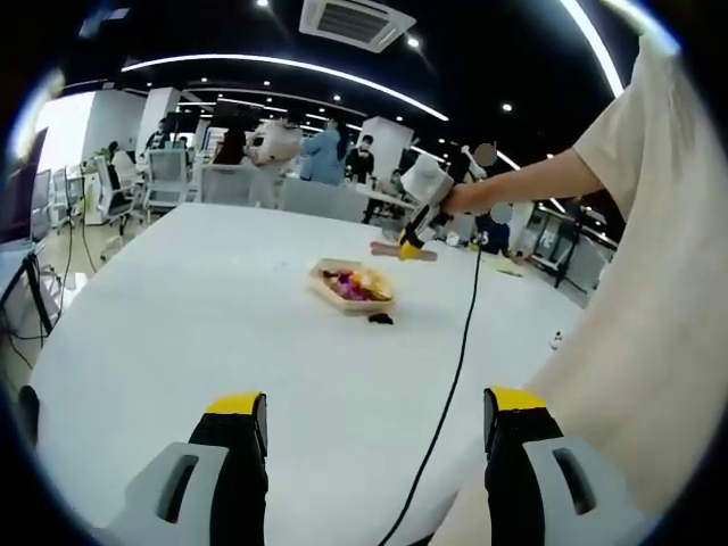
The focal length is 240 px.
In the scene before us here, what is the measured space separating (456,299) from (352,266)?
1.074ft

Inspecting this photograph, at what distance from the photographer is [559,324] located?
0.778 metres

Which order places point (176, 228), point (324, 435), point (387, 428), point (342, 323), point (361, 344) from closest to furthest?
point (324, 435)
point (387, 428)
point (361, 344)
point (342, 323)
point (176, 228)

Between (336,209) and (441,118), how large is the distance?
387.7 centimetres

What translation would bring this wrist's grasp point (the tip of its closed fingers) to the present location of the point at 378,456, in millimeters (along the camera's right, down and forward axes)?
(12, 149, 96)

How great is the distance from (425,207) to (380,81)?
4205mm

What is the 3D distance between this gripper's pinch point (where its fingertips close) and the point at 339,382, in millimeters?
211

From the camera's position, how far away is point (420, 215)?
449 mm

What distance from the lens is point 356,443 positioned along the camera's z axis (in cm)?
23.1

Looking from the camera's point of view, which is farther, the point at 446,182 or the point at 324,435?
the point at 446,182

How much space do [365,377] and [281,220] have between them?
78.5 centimetres

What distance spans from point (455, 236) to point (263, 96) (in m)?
5.694

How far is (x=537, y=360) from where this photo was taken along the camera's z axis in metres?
0.493

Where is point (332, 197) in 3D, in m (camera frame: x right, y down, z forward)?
(-0.206, -0.456, 1.262)

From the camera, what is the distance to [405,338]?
45.0 cm

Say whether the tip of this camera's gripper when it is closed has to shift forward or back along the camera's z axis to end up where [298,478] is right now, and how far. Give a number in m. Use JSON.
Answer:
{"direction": "forward", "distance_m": 0.047}

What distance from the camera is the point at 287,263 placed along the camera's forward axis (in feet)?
1.936

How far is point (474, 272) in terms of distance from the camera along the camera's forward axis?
105.0cm

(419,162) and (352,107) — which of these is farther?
(352,107)

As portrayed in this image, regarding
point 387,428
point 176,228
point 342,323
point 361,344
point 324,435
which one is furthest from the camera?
point 176,228

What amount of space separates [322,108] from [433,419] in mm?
6213

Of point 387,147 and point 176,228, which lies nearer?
point 176,228

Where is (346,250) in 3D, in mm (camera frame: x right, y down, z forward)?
(-79, -97, 791)

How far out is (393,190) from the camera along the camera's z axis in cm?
392.8

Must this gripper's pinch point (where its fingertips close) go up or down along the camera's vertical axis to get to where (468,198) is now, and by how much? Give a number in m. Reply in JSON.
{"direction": "up", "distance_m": 0.189}

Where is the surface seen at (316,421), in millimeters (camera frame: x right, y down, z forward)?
(-63, 165, 244)

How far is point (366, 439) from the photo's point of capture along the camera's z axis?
0.784 feet
